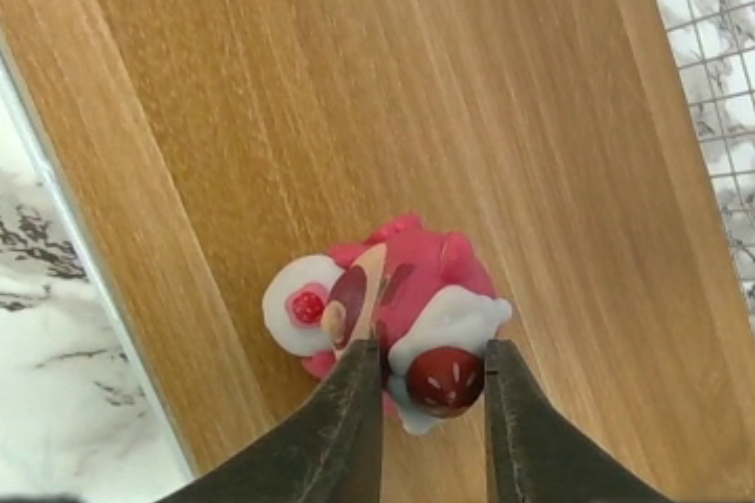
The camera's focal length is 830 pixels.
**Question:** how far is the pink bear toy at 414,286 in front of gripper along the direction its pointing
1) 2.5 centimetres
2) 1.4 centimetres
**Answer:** 2

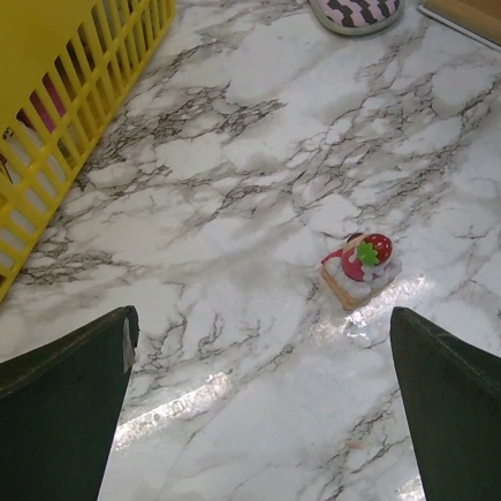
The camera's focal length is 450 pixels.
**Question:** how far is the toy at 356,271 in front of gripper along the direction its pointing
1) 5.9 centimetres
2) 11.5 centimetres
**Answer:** 2

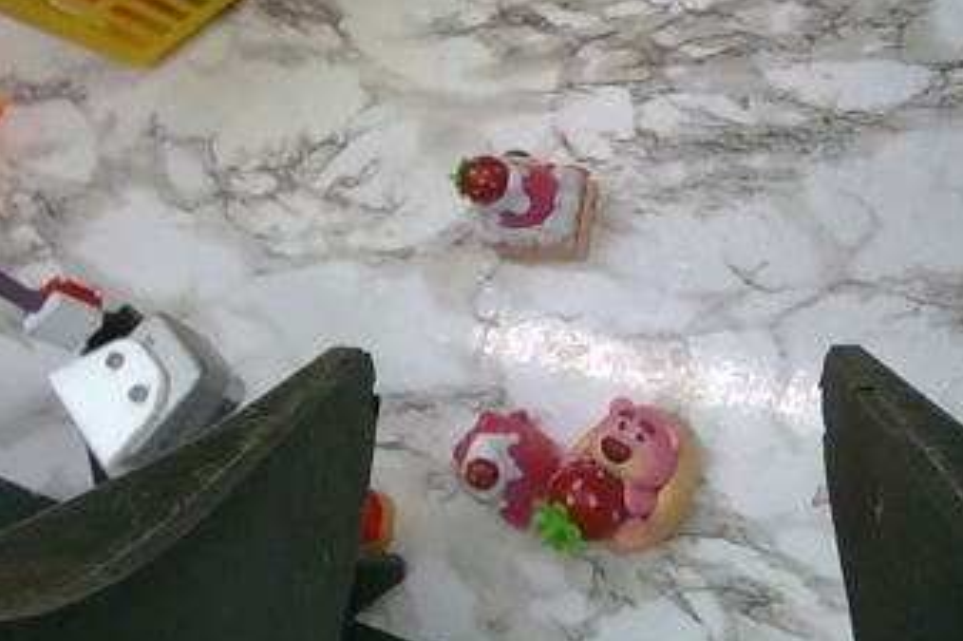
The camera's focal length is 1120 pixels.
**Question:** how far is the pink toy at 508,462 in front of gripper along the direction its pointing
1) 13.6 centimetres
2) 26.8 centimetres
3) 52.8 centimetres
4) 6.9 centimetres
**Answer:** 1

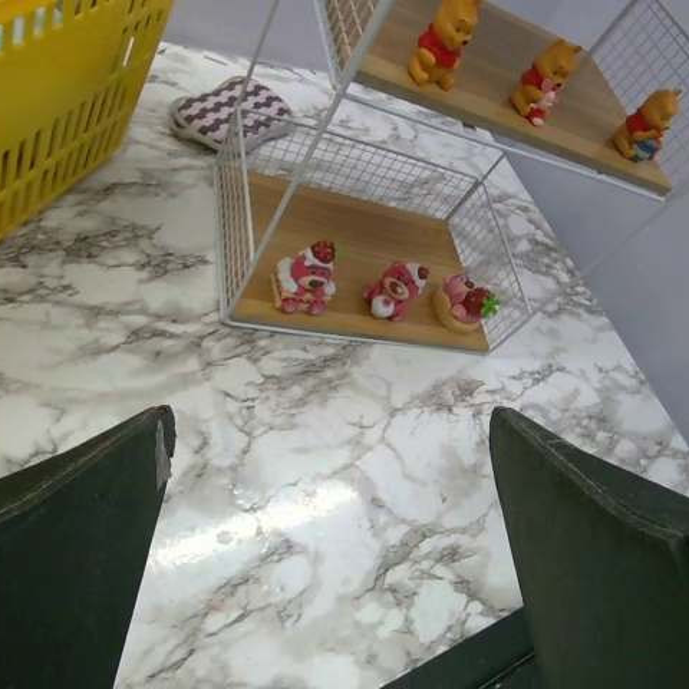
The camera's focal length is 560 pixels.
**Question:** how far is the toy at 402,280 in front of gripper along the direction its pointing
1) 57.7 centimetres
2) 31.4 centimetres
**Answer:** 2

